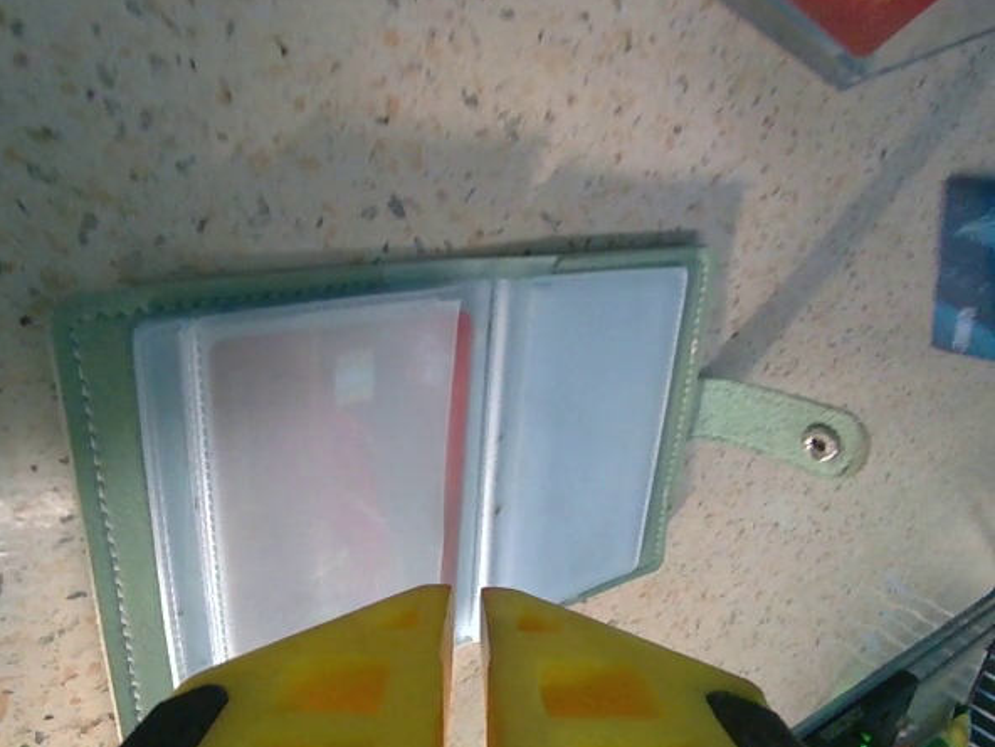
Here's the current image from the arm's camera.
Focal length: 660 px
Getting the TCP in line with the red credit card at (863,12) takes 101 mm right and 81 mm up.
Compared with the jaws, the grey-green bifold card holder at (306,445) is off to the left.
In the gripper's forward direction, the gap from the tips to the grey-green bifold card holder measures 36 mm.
The forward offset of the red credit card at (863,12) from the gripper's fingertips along the gripper's axis is 125 mm.
